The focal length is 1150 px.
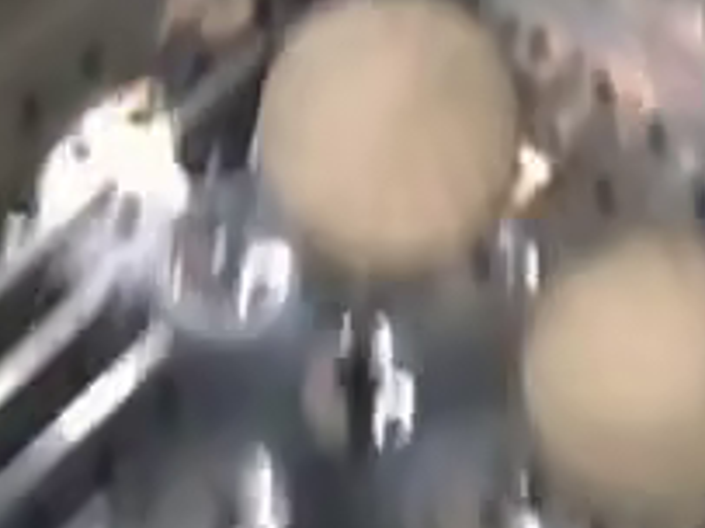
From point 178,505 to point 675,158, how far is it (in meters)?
0.17

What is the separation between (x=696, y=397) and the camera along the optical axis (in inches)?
11.13

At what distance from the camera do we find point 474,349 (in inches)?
12.80

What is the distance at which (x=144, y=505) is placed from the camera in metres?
0.31

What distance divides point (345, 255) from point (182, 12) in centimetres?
9.5

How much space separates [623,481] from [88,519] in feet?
0.47

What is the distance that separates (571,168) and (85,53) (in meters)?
0.15

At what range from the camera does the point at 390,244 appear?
0.30 m

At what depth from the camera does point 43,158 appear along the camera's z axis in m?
0.34

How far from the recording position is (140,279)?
32.8 cm

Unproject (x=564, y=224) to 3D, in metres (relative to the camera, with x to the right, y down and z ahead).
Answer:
(0.062, -0.011, 0.336)

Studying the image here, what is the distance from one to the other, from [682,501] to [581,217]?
8.9 cm

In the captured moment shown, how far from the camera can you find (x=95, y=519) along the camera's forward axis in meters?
0.31

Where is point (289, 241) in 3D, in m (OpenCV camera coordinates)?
(-0.018, -0.006, 0.332)

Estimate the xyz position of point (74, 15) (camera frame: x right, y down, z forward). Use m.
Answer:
(-0.081, -0.072, 0.340)

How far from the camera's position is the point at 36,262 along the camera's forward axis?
1.077ft

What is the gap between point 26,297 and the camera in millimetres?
325
